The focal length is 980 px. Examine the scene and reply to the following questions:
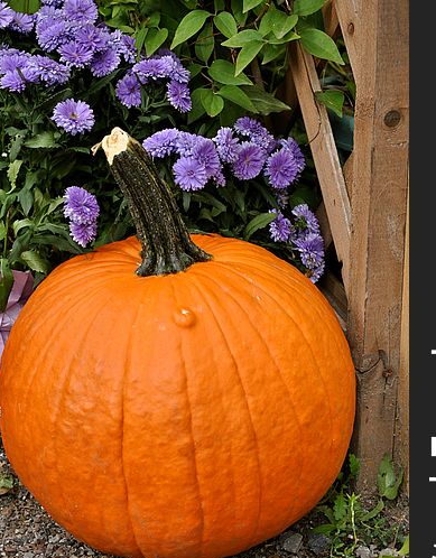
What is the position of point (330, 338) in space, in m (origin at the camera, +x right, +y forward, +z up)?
(0.25, 2.16, -0.13)

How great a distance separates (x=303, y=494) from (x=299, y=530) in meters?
0.26

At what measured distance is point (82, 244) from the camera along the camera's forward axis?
2292mm

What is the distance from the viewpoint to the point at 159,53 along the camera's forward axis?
8.10ft

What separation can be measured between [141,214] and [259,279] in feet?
0.96

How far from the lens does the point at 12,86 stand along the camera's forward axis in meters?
2.34

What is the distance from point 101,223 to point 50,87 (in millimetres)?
370

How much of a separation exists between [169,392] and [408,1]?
96cm

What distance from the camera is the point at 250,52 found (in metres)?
2.31

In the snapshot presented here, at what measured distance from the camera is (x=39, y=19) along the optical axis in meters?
2.45

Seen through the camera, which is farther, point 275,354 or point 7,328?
point 7,328

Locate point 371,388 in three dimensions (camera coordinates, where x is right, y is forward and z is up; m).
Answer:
(0.37, 2.36, -0.26)

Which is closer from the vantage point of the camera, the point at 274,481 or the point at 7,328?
the point at 274,481

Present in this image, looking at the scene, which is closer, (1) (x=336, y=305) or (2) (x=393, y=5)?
(2) (x=393, y=5)

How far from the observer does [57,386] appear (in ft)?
6.77

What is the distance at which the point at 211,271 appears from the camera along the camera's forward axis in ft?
6.97

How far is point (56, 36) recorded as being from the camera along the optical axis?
7.81ft

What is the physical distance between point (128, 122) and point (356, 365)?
2.79 feet

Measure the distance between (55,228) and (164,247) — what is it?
33 cm

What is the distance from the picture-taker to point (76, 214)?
2.27 meters

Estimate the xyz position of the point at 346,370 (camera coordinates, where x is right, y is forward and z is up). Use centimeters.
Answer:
(29, 220, -21)
